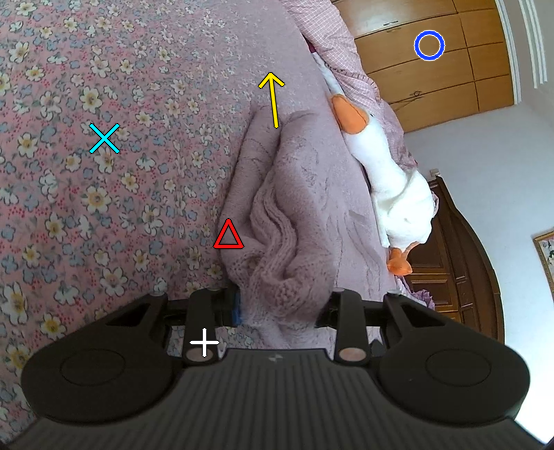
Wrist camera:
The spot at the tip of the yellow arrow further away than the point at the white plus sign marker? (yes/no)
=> Yes
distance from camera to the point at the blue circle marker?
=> Around 1846 mm.
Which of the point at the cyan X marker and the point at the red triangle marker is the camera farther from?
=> The more distant is the point at the red triangle marker.
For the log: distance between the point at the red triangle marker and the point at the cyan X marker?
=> Around 81 mm, point to point.
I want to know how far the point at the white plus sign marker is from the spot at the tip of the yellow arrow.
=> Around 318 mm, point to point.
